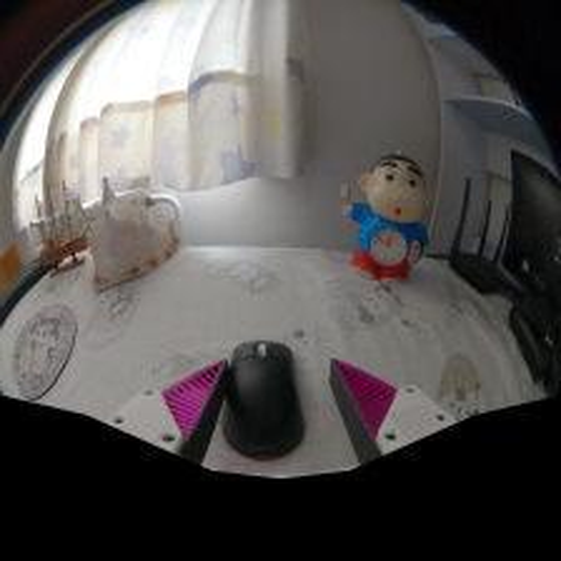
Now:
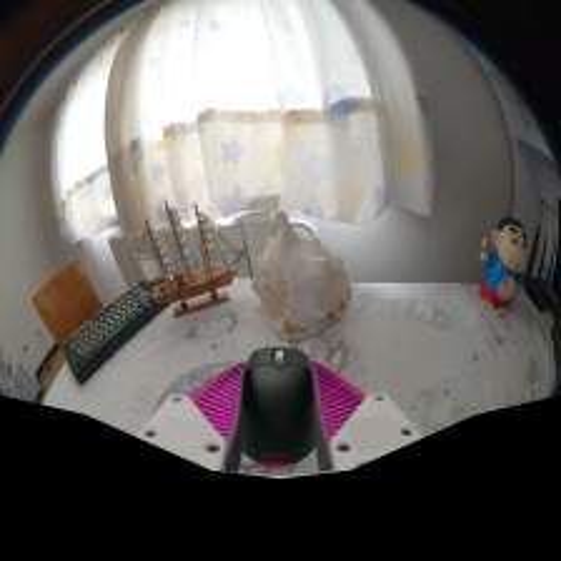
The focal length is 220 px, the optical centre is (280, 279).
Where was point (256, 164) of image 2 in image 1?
[138, 146]
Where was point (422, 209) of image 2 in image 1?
[283, 172]
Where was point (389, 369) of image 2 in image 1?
[154, 323]
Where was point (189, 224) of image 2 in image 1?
[86, 204]
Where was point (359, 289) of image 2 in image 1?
[187, 251]
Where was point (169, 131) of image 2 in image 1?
[83, 124]
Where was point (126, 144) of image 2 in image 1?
[57, 137]
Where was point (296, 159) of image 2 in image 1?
[159, 136]
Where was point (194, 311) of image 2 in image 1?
[61, 272]
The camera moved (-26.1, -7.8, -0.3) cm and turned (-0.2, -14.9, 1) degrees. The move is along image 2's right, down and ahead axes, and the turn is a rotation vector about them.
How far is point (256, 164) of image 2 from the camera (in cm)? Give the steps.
In image 1: (138, 146)
Lens distortion: too large to triangulate
Depth by eye ≈ 61.4 cm
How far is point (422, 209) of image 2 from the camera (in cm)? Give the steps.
In image 1: (283, 172)
Lens distortion: too large to triangulate
Depth by eye ≈ 50.0 cm
